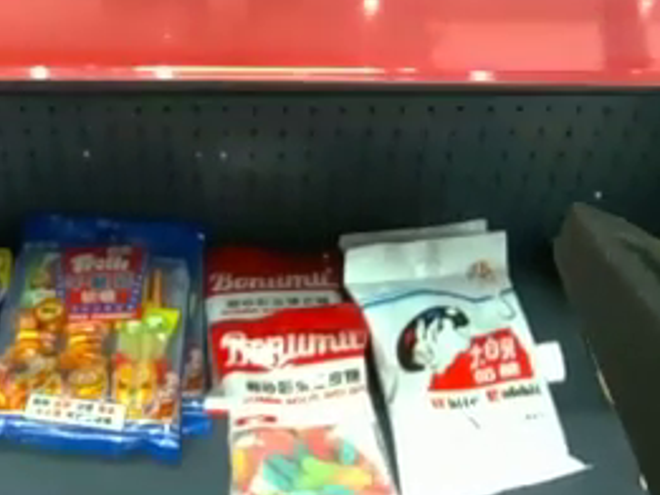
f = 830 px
Checking: how far is the candy bags at (107, 327) from the point at (193, 412) (cm)? No need to be exact. Tell me briefly.
Answer: approx 10 centimeters
Length of the straight line joining the point at (585, 122) and the point at (36, 286) (cm)? No need to be exact. Tell me briefly.
Answer: Estimated: 49 centimeters.
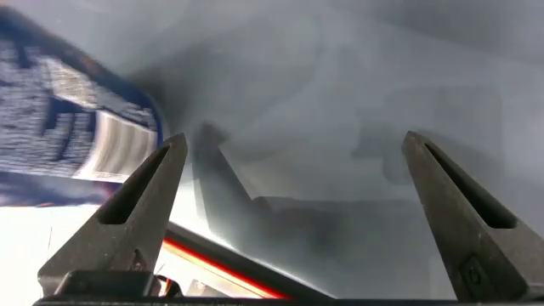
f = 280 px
Checking: how far is the point at (253, 213) from the blue can at (68, 127) (cm)? No need to be exact. Tell me briefly.
Answer: approx 8 centimeters
Length of the straight line joining the point at (93, 92) and the point at (252, 230) (cm)? No need to be exact. Tell me briefly.
Answer: Estimated: 9 centimeters.
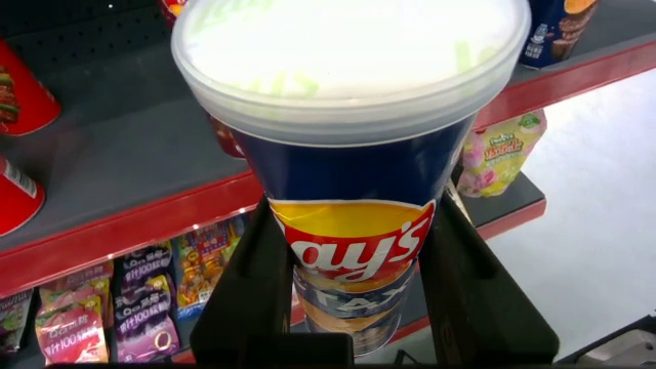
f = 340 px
Checking: how far is the point at (623, 192) from the point at (633, 31) (cm)? No need to be exact. Tell me briefly.
Answer: approx 140 centimeters
Length of the straight line joining the point at (537, 246) and the point at (178, 160) (cm)? No need to be exact. Tell me briefly.
Answer: Estimated: 140 centimeters.
